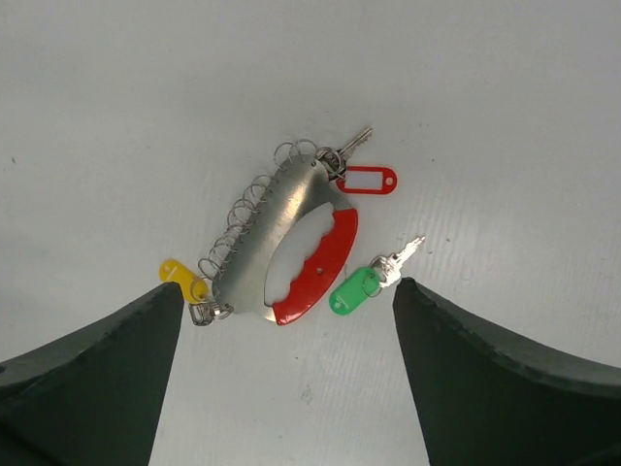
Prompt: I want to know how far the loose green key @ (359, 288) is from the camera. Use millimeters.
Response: 353 millimeters

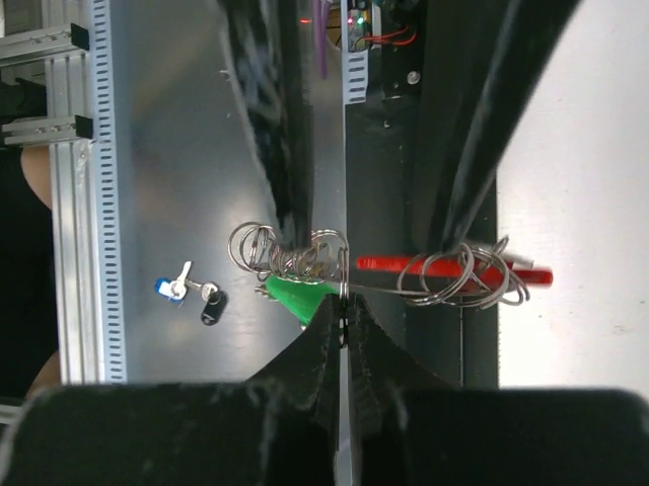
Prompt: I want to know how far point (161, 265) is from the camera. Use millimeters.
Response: 605 millimeters

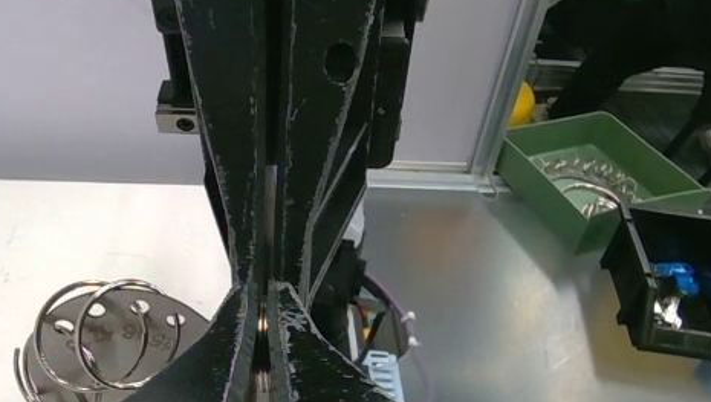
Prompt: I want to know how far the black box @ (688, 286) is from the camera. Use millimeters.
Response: 809 millimeters

